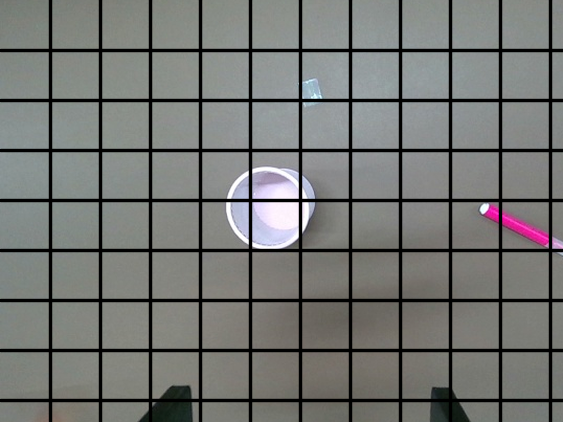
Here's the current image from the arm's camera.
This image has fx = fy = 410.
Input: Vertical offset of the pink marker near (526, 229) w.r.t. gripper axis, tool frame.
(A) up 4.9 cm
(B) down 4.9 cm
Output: (A)
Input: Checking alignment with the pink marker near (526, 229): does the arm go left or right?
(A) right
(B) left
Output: (A)
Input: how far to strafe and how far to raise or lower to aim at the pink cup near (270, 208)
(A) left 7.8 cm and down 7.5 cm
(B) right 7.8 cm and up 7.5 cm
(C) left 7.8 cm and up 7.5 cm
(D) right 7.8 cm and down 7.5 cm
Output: (C)
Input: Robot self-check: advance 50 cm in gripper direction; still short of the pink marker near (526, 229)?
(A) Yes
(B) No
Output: (B)
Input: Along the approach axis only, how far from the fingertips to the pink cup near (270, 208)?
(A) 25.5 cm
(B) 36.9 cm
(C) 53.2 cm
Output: (B)
